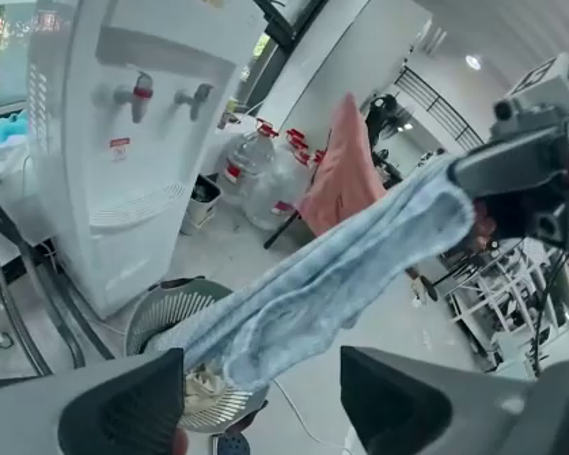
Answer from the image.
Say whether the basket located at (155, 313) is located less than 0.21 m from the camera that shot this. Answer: No.
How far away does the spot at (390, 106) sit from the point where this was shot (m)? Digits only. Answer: 1.293
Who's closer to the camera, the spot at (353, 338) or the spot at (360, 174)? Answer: spot at (360, 174)
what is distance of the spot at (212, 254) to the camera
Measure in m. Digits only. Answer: 0.889
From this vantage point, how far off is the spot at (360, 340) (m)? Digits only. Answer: 1.032
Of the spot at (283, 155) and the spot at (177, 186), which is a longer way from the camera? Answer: spot at (283, 155)
